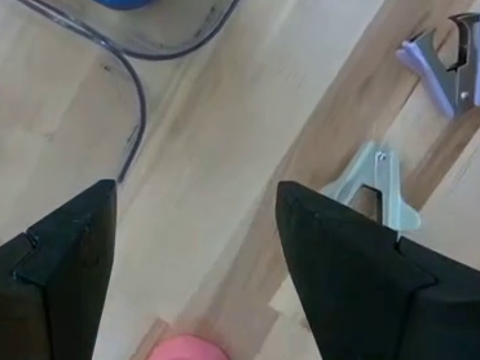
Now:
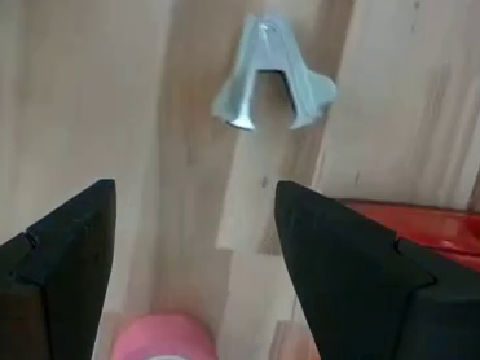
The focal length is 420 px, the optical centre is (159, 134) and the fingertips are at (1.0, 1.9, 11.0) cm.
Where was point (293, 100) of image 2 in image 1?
[381, 216]
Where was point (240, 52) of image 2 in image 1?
[351, 165]
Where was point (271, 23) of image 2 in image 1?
[384, 153]
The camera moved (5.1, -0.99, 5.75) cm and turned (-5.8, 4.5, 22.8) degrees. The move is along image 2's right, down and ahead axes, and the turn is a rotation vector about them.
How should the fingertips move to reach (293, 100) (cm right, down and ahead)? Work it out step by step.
Same point in image 1: (381, 216)
Lens distortion: small
Without the rotation = (381, 216) rotated by (5.8, -4.5, -22.8) degrees = (346, 90)
Shift in x = 346 − 293 = 53 px
Pixels from centre = 346 − 159 = 187 px
Depth = (focal length × move right − pixels from centre × move ahead) / shift = (420 × 5.1 − 187 × 5.75) / 53 = (2142 − 1075.25) / 53 = 1066.75 / 53 = 20.1 cm
Right of the camera = (x − centre x) × depth / focal length = (293 − 159) × 20.1 / 420 = 6.4 cm
Down from the camera = (y − centre y) × depth / focal length = (100 − 134) × 20.1 / 420 = -1.6 cm
Offset = (right, down, depth) − fingertips = (6.4, -1.6, 20.1) − (1.0, 1.9, 11.0) = (5.4, -3.5, 9.1) cm
Is that point where the fingertips would close? no
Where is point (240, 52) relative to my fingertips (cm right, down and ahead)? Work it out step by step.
Same point in image 1: (351, 165)
Lens distortion: small
Without the rotation = (351, 165) rotated by (5.8, -4.5, -22.8) degrees = (303, 55)
Shift in x = 303 − 240 = 63 px
Pixels from centre = 303 − 159 = 144 px
Depth = (focal length × move right − pixels from centre × move ahead) / shift = (420 × 5.1 − 144 × 5.75) / 63 = (2142 − 828) / 63 = 1314 / 63 = 20.9 cm
Right of the camera = (x − centre x) × depth / focal length = (240 − 159) × 20.9 / 420 = 4.0 cm
Down from the camera = (y − centre y) × depth / focal length = (52 − 134) × 20.9 / 420 = -4.1 cm
Offset = (right, down, depth) − fingertips = (4.0, -4.1, 20.9) − (1.0, 1.9, 11.0) = (3.0, -6.0, 9.9) cm
Is that point where the fingertips would close? no
